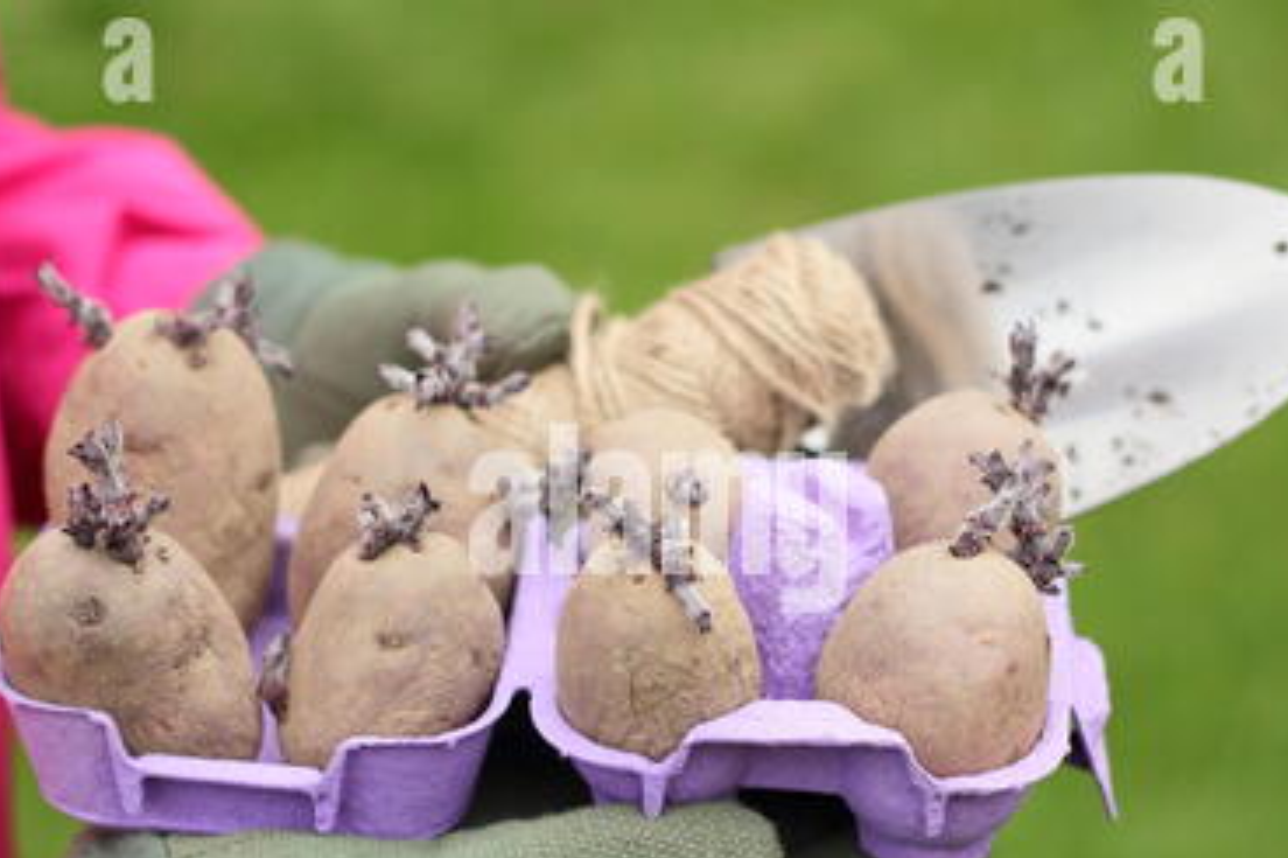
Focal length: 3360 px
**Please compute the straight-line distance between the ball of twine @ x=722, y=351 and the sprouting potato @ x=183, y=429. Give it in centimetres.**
~16.4 cm

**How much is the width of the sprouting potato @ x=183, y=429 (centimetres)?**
~6.0 cm

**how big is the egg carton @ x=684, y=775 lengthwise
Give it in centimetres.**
~25.2 cm

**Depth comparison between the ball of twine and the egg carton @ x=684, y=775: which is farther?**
the ball of twine

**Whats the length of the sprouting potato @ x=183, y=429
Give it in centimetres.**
~9.4 cm

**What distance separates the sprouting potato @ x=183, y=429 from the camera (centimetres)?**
~80.6 cm

